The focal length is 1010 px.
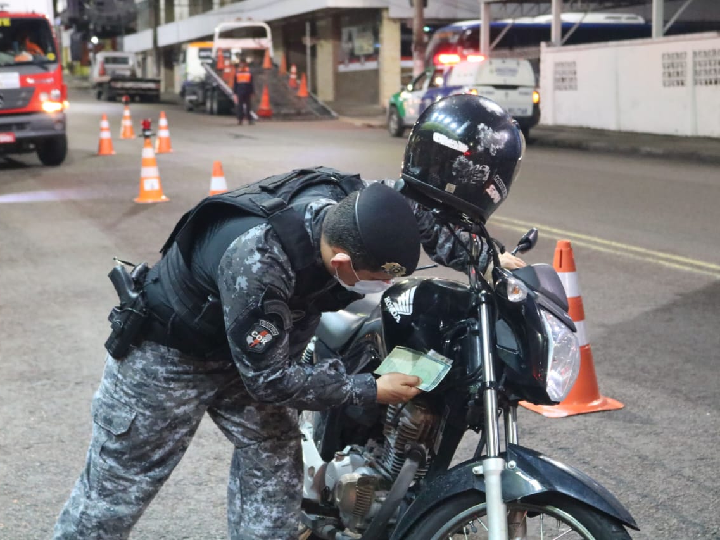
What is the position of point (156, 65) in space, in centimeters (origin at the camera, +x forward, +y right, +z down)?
(6427, -1283, -1292)

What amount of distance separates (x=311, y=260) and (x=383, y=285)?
0.21m

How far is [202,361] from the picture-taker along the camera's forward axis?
310 cm

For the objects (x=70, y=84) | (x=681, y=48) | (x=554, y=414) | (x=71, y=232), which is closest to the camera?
(x=554, y=414)

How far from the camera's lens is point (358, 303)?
3610mm

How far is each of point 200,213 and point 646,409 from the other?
3.06m

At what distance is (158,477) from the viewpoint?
3.16 m

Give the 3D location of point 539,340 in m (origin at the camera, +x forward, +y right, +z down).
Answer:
(2.75, 0.49, 0.19)

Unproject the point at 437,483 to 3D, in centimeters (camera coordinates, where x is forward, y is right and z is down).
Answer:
(286, 22, 60)

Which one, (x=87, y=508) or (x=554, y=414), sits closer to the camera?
(x=87, y=508)

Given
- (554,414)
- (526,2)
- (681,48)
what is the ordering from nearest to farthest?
(554,414) < (681,48) < (526,2)

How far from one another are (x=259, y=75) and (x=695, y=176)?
22.1m

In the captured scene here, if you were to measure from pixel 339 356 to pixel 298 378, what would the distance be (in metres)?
0.63

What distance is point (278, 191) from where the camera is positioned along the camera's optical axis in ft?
9.55

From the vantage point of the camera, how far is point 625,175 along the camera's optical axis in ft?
48.7

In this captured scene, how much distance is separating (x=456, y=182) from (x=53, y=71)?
1449 cm

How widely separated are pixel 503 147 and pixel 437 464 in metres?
0.97

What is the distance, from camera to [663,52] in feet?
71.0

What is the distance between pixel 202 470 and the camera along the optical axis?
14.9 ft

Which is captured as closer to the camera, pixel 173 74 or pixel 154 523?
pixel 154 523

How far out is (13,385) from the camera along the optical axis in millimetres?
5738

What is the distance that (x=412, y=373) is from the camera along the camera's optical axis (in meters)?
2.84

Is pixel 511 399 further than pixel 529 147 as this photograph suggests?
No
